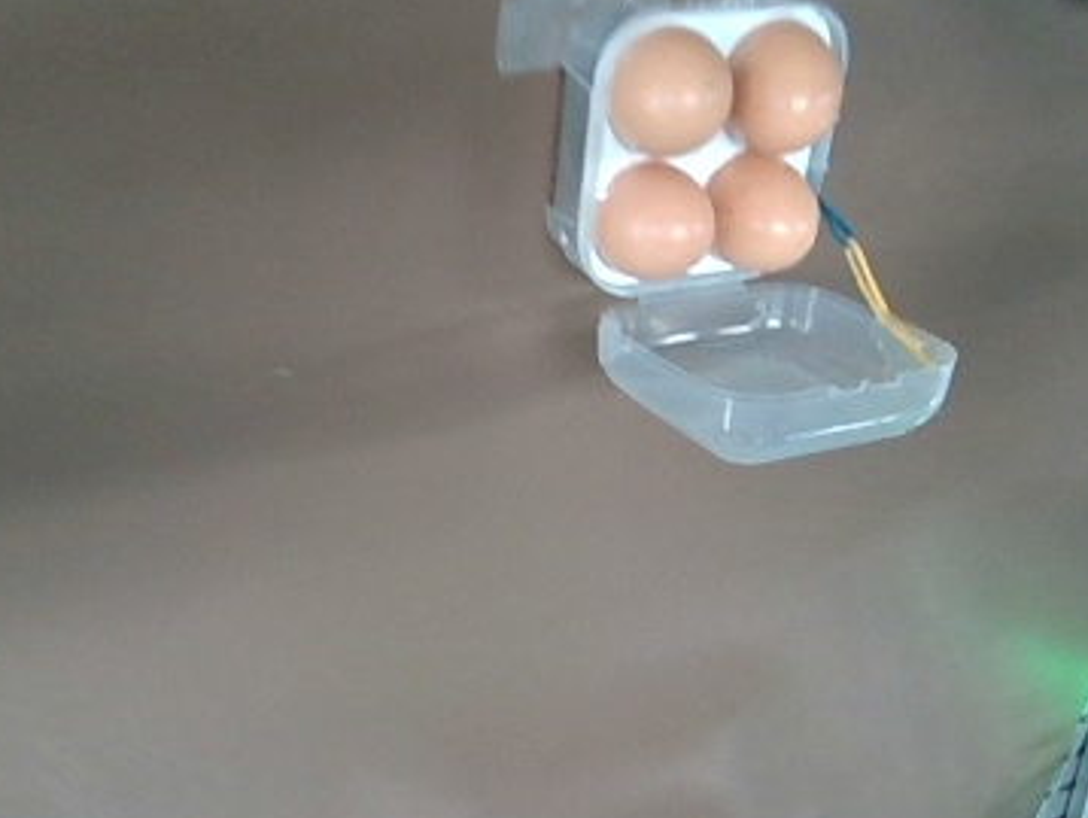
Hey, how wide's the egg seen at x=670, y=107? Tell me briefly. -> Looks like 43 millimetres.
